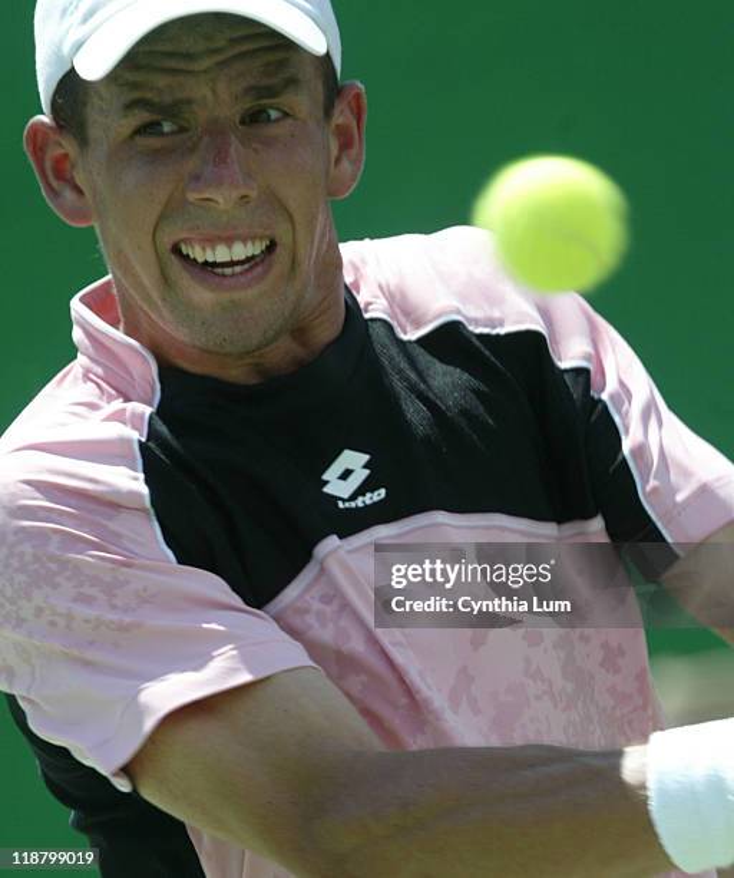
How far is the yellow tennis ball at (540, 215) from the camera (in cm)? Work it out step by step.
Endpoints: (472, 221), (628, 221)
Physical size ≈ 9.4 cm
Apparent size = 628 - 472 = 156 px
Focal length ≈ 13020 px
Depth = focal length · physical size / apparent size = 13020 · 9.4 / 156 = 784.5 cm
